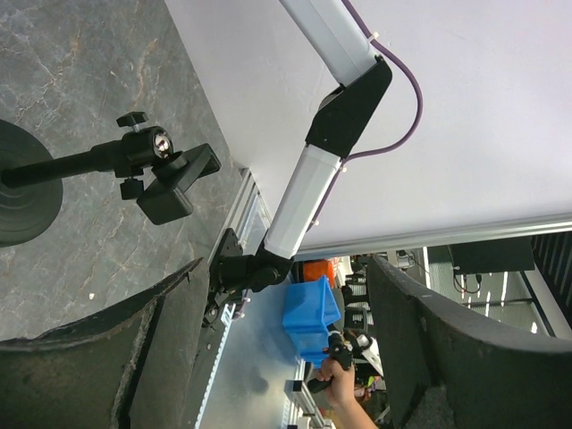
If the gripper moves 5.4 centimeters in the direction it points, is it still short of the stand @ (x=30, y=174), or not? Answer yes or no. Yes.
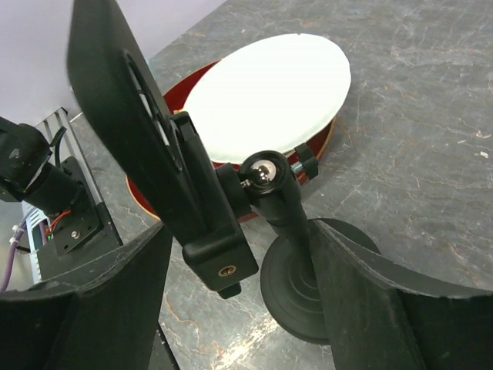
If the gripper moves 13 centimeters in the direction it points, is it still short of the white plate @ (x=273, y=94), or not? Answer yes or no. Yes.
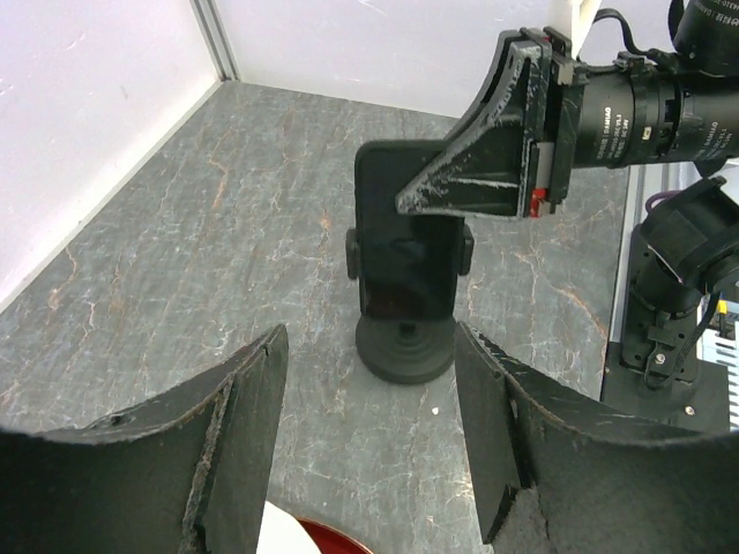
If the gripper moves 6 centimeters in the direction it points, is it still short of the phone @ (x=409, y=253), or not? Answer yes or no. Yes.
